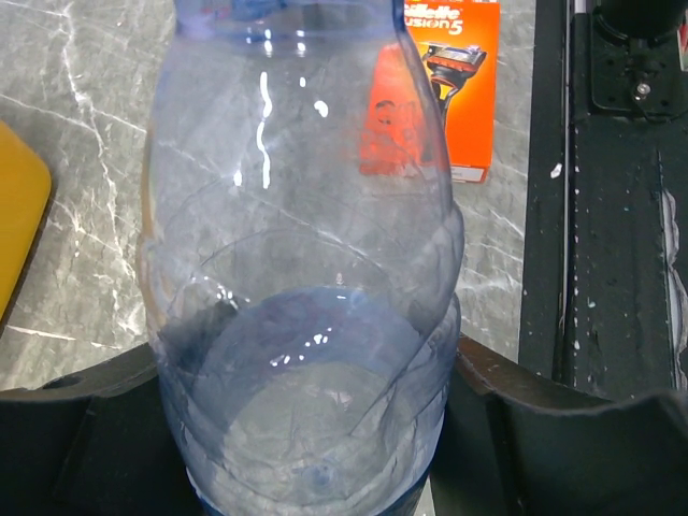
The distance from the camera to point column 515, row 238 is 32.0 cm.
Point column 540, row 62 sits 38.3 cm from the camera.
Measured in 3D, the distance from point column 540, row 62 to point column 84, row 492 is 44.6 cm.
